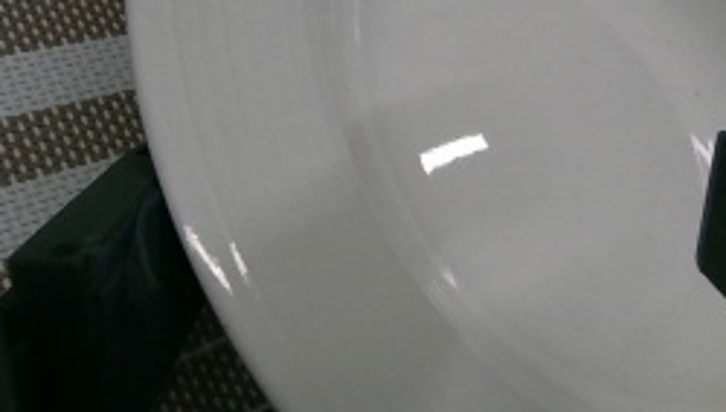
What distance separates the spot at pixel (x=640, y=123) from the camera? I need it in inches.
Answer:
6.5 inches
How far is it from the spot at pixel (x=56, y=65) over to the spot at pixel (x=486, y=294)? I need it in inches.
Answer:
3.5 inches
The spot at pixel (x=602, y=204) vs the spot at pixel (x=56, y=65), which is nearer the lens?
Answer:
the spot at pixel (x=56, y=65)
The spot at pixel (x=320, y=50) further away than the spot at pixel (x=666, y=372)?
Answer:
no
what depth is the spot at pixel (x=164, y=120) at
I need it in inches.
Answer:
3.1 inches
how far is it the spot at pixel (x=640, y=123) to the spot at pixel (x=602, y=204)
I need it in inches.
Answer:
1.3 inches
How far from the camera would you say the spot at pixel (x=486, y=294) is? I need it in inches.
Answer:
4.8 inches
